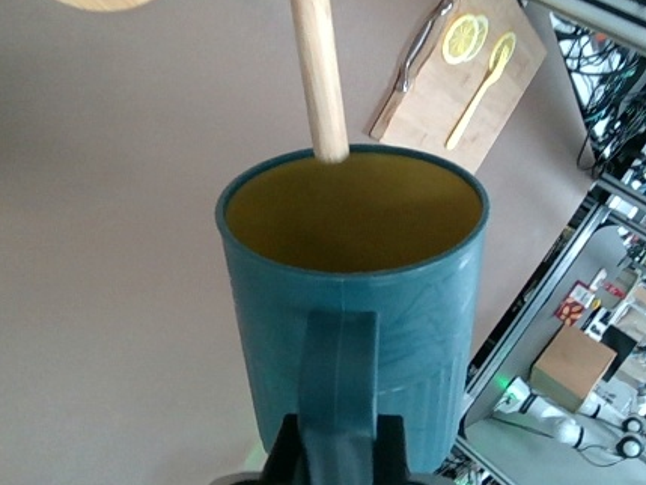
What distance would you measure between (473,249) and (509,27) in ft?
2.26

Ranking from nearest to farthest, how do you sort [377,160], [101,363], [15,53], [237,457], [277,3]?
1. [377,160]
2. [15,53]
3. [277,3]
4. [101,363]
5. [237,457]

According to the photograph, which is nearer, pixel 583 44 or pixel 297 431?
pixel 297 431

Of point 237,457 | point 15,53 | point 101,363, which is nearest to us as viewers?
point 15,53

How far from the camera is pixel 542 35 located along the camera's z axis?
858 millimetres

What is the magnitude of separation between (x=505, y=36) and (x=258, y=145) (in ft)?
1.31

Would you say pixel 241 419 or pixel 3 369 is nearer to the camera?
pixel 3 369

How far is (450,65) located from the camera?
69.3cm

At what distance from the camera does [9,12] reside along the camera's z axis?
0.34 metres

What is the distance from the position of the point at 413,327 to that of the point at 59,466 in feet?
1.93

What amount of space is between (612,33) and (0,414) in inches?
29.04

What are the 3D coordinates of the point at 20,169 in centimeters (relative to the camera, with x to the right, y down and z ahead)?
(-20.0, -4.9, 40.5)

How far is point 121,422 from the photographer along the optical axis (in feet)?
2.15

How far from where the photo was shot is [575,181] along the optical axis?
5.126 feet

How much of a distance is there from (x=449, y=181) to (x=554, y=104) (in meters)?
1.02

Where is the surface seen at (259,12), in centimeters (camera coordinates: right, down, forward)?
(-5.0, -18.4, 46.9)

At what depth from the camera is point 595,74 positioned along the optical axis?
1.14 metres

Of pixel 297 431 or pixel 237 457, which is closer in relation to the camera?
pixel 297 431

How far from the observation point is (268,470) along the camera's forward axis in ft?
0.43

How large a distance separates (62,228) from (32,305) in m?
0.07

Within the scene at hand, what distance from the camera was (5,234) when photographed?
1.395ft

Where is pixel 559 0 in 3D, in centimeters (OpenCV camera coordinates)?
(29.0, -29.7, 68.1)

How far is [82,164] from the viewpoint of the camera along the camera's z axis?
0.43 m
